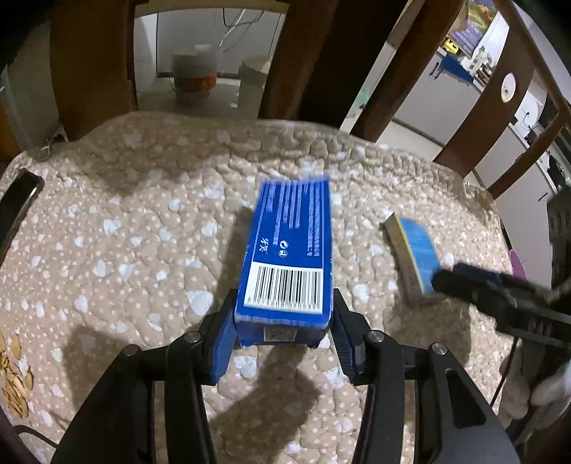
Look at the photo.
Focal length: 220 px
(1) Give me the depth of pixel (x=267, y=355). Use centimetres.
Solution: about 12.0 cm
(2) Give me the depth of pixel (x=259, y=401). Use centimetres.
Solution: about 10.4 cm
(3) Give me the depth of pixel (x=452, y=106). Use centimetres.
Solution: about 114.2 cm
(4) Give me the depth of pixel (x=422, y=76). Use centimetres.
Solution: about 99.2 cm
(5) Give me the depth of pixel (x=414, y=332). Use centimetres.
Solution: about 14.9 cm
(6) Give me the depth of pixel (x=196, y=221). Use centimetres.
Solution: about 15.8 cm
